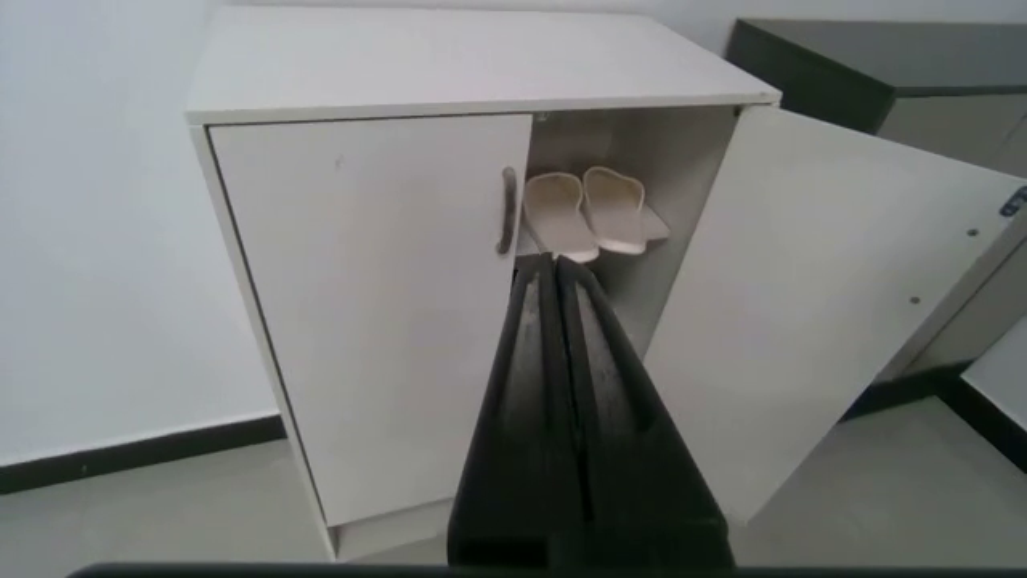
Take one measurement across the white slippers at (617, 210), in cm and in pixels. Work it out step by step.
Real span ≈ 7.8 cm
Edges: (584, 212), (641, 210)
Span in pixels = √((641 - 584)² + (212 - 210)²) = 57 px
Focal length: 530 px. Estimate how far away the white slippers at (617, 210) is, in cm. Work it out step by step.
Distance = focal length × real span / span in pixels = 530 × 7.8 / 57 = 72.5 cm
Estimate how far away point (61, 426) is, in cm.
85.7
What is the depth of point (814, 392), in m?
0.649
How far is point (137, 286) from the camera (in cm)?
73.3
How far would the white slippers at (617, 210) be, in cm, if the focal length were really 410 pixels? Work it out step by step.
Distance = focal length × real span / span in pixels = 410 × 7.8 / 57 = 56.1 cm
